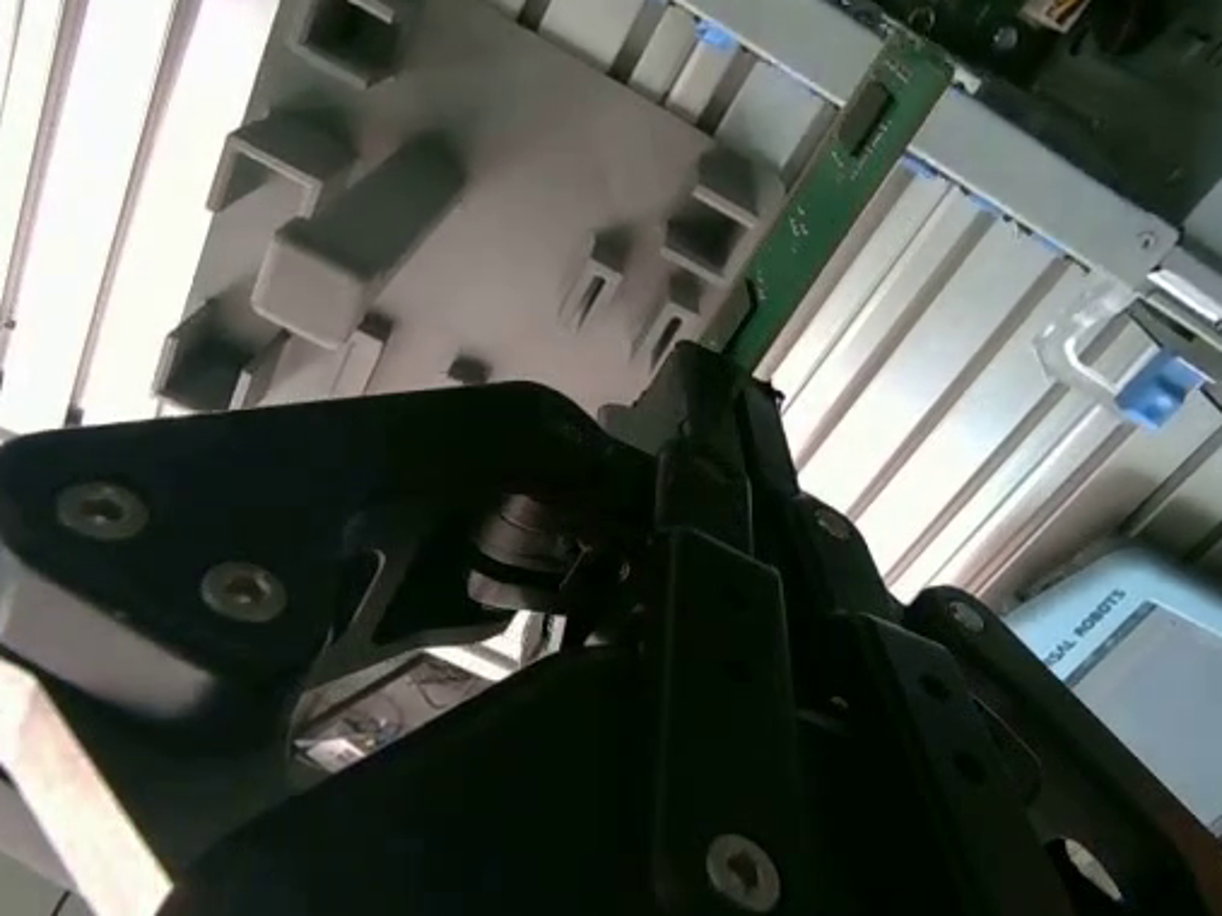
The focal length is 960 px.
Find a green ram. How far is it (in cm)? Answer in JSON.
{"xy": [813, 227], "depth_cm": 16.4}
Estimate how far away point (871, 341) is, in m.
0.425
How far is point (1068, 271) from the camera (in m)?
0.403
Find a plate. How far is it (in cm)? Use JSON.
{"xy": [488, 177], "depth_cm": 39.0}
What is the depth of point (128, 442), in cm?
8.2
